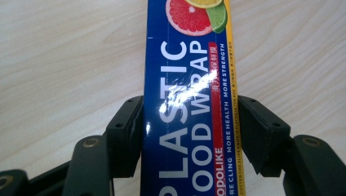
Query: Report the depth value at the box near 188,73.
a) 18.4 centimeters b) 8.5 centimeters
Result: b
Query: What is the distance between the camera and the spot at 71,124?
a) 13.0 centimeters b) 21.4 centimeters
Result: a
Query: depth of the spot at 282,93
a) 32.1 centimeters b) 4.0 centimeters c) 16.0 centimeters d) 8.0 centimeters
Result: c
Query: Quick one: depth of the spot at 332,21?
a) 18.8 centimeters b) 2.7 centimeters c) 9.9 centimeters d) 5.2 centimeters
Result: a
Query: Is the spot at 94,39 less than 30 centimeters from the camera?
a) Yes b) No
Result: a
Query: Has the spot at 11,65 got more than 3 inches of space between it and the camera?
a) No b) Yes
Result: b
